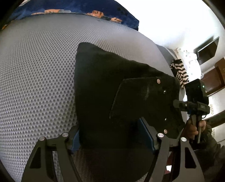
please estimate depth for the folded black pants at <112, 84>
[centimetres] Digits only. 13.4
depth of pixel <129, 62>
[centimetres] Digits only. 15.4
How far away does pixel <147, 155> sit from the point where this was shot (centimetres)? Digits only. 10.9
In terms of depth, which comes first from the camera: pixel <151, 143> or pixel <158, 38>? pixel <151, 143>
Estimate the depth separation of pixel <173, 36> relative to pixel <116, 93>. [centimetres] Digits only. 35.1
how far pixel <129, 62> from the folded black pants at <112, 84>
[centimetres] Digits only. 6.0
